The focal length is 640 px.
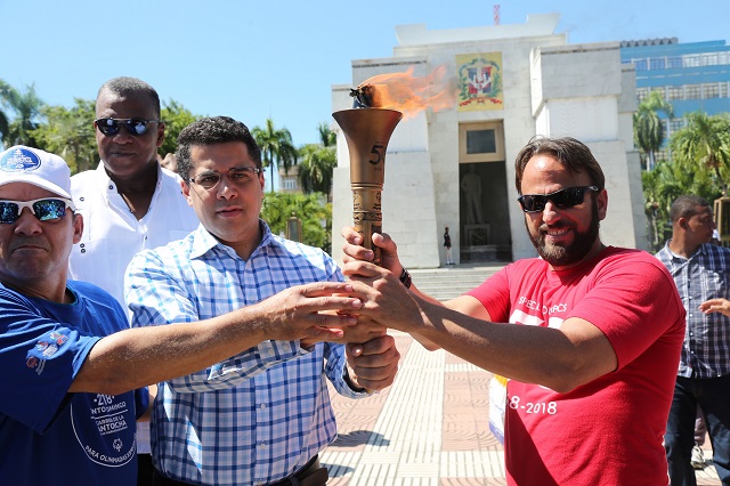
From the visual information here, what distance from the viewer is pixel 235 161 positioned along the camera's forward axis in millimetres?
2402

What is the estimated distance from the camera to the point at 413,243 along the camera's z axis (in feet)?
76.1

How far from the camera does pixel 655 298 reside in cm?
205

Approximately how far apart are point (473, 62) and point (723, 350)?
2270 cm

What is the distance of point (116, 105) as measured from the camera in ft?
10.7

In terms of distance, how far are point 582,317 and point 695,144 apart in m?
32.5

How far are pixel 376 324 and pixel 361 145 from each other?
593mm

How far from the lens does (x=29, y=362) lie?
1.74 metres

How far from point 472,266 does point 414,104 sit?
22.8 metres

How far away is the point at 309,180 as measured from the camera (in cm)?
4534

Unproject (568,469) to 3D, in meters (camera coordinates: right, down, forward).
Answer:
(0.66, 0.73, 2.07)

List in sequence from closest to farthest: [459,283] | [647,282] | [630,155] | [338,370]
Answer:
[647,282] < [338,370] < [459,283] < [630,155]

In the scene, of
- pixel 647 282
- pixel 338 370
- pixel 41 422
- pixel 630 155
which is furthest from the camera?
pixel 630 155

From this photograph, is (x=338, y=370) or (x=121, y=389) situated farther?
(x=338, y=370)

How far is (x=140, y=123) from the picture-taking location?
327 centimetres

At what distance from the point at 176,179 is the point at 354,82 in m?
20.2

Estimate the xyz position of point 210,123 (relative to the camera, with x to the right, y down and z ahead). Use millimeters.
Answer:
(-580, -447, 2400)

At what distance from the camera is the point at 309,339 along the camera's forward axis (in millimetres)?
2031

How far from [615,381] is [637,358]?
0.11 meters

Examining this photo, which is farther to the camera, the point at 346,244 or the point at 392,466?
the point at 392,466

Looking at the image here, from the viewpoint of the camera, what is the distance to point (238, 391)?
7.23ft

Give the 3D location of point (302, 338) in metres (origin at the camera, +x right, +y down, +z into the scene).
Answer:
(-0.19, 0.30, 2.00)

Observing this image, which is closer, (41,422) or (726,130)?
(41,422)
